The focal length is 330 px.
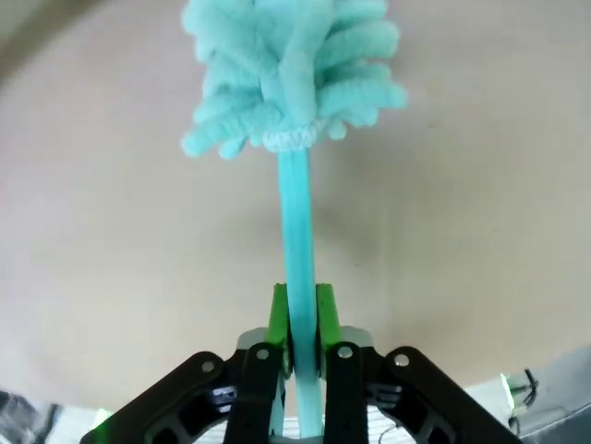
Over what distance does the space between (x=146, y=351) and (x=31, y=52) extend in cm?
29.9

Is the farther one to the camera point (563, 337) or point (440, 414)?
point (563, 337)

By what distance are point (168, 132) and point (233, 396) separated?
168 millimetres

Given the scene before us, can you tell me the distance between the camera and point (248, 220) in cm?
22.2

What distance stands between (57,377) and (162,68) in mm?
457

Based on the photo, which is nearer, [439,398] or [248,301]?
[439,398]

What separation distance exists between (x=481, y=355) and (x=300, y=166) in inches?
10.52

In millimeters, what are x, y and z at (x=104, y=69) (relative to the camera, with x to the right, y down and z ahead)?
(-130, -108, 183)

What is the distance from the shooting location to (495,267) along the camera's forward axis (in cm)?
21.8

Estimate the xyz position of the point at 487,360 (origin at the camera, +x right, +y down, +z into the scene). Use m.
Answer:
(0.182, 0.125, 0.262)

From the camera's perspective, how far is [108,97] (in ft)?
0.630

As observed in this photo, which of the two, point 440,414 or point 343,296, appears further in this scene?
point 343,296

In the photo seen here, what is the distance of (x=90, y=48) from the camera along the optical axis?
177mm

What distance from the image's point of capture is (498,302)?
232 mm

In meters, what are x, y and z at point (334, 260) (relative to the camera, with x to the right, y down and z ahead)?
(0.027, 0.022, 0.228)

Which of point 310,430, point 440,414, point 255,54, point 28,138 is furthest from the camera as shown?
point 28,138

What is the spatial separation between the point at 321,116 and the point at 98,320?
30.9 centimetres

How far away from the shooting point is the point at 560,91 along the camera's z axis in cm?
15.5

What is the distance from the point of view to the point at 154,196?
0.726 feet

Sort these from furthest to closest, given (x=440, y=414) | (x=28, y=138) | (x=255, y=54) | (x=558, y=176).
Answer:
(x=28, y=138), (x=558, y=176), (x=255, y=54), (x=440, y=414)

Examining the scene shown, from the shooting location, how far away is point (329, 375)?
93 millimetres

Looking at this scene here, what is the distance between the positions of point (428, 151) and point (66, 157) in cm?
26.3

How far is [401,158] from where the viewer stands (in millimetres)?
192
